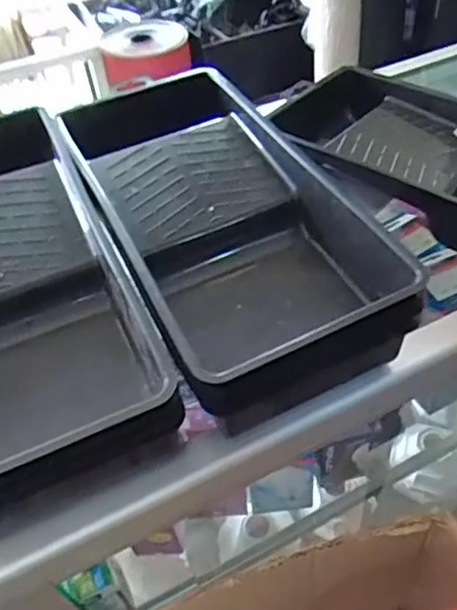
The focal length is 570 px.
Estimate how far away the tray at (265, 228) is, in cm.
44.2
